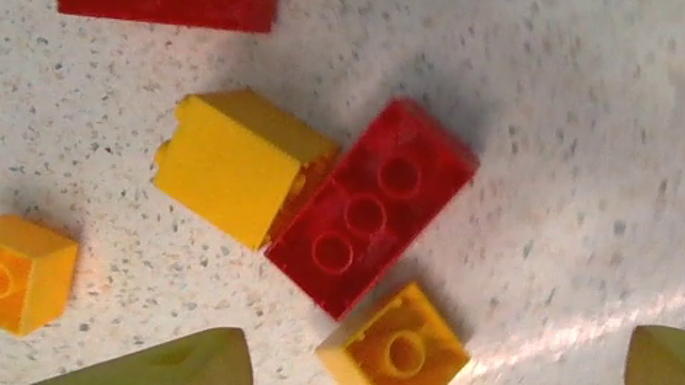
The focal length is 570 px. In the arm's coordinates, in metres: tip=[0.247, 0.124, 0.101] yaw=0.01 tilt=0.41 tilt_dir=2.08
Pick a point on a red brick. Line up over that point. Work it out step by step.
Red brick: pixel (371, 207)
Spot straight below the gripper: (494, 225)
Gap right in the picture ≈ -0.035 m
Gap up in the picture ≈ 0.009 m
Picture right, in the arm's axes = (cos(yaw), sin(yaw)) = (cos(0.01), sin(0.01)) = (1.000, 0.010)
Picture up, in the arm's axes = (-sin(yaw), cos(yaw)) = (-0.010, 1.000)
Move = gap right × picture right + gap up × picture up = -0.035 × (1.000, 0.010) + 0.009 × (-0.010, 1.000) = (-0.035, 0.009) m
Goal = tip + move = (0.247, 0.124) + (-0.035, 0.009) = (0.212, 0.133) m
Distance to move = √((-0.035)² + 0.009²) = 0.036 m
Lined up before moving (within 0.02 m)? 0.036 ≥ 0.02, so no
